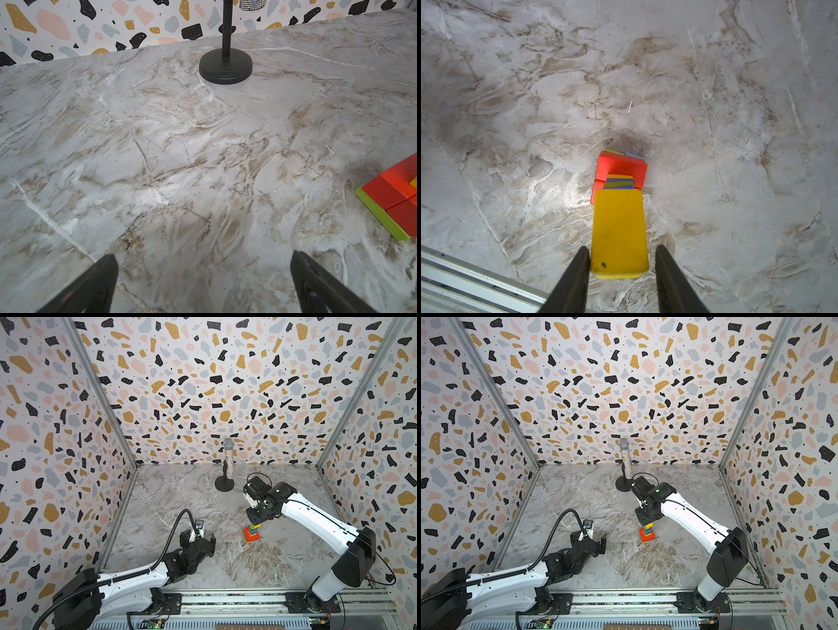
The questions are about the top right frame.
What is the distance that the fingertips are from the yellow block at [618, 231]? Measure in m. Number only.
0.014
